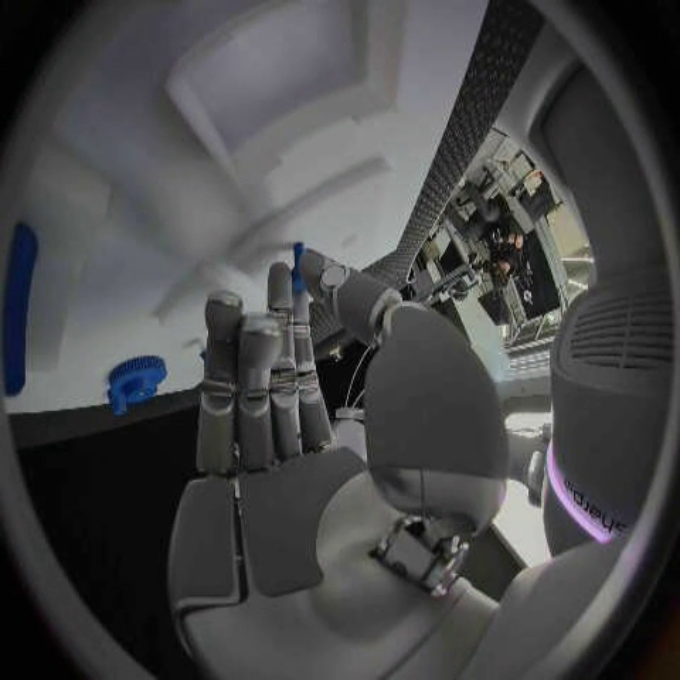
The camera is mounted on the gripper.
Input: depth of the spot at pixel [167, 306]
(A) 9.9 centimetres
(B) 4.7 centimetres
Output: (A) 9.9 centimetres
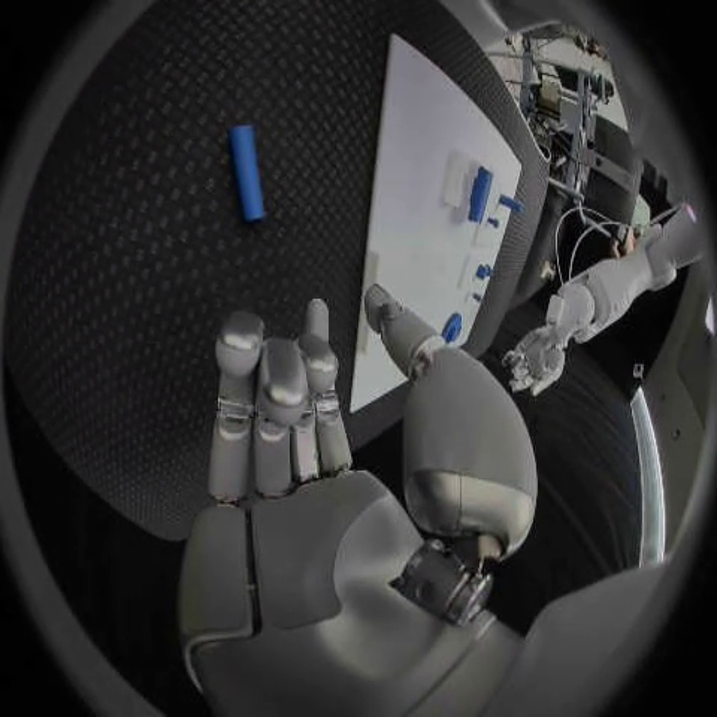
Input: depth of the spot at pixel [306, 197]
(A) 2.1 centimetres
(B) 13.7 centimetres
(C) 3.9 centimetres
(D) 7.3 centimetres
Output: (B) 13.7 centimetres
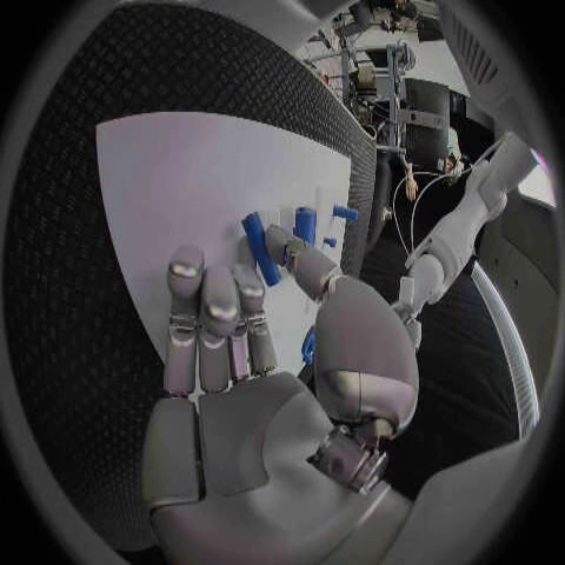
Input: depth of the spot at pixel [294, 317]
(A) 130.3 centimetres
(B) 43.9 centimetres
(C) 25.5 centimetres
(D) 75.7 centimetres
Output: (C) 25.5 centimetres
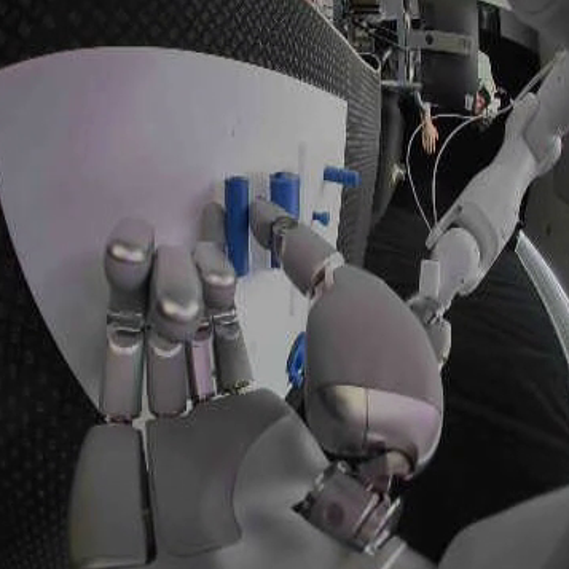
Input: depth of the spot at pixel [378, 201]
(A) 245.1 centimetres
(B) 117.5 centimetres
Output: (B) 117.5 centimetres
